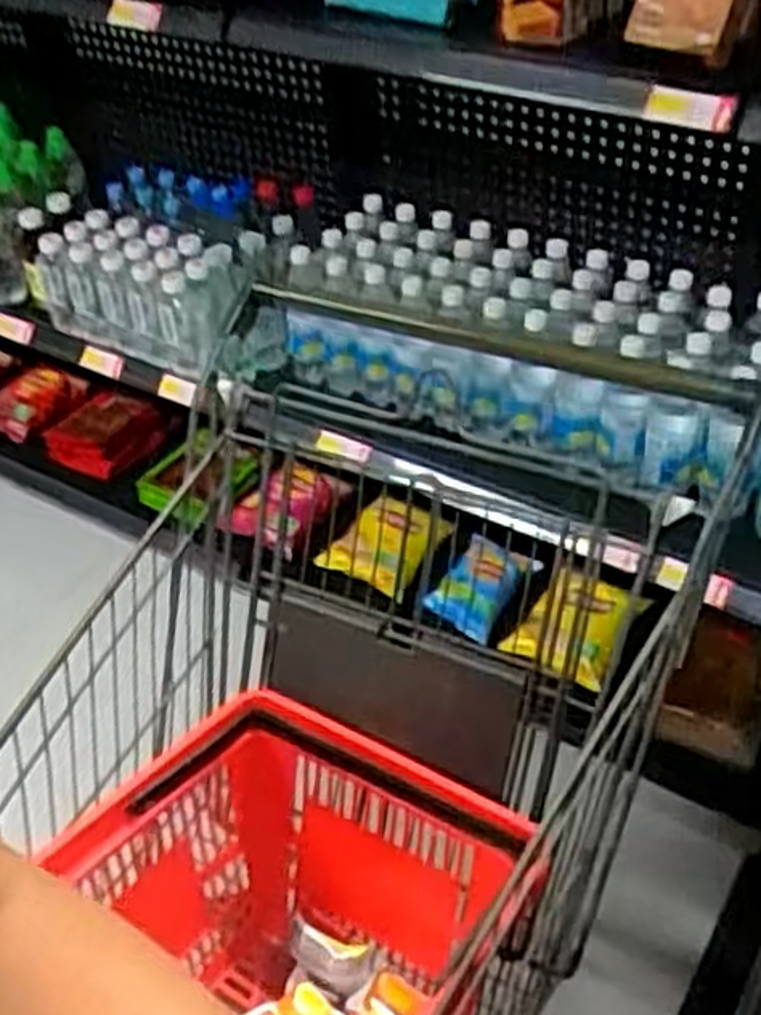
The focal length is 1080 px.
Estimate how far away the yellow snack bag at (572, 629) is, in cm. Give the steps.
Opposite edges: (503, 638), (601, 691)
Physical size ~ 17.6 cm
Apparent size = sqrt((601 - 503)**2 + (691 - 638)**2) = 111 px
Depth = focal length * physical size / apparent size = 1080 * 17.6 / 111 = 171.2 cm
